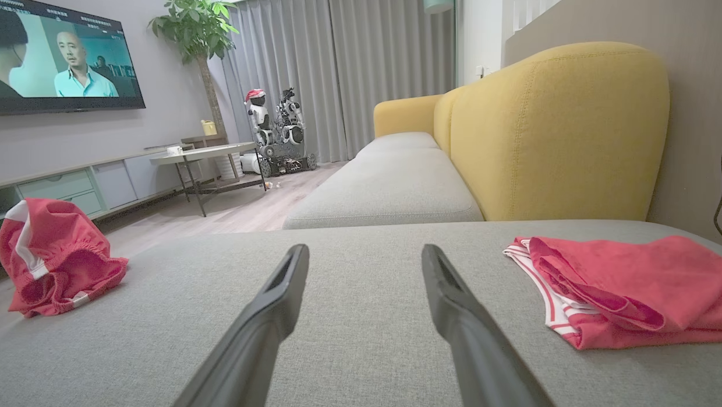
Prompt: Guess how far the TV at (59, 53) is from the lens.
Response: 201 centimeters

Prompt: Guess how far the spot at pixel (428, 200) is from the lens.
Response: 79 centimeters

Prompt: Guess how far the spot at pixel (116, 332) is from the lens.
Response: 34 centimeters

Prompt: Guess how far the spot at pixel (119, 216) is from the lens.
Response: 249 centimeters

